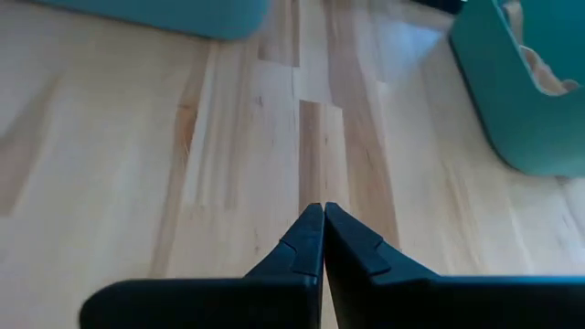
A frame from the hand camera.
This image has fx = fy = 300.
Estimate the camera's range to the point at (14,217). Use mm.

176

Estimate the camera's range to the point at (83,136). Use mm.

209

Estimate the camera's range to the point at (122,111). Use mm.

225

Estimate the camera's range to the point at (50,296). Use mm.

165

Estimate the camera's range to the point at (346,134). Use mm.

280

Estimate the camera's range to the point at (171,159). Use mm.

220

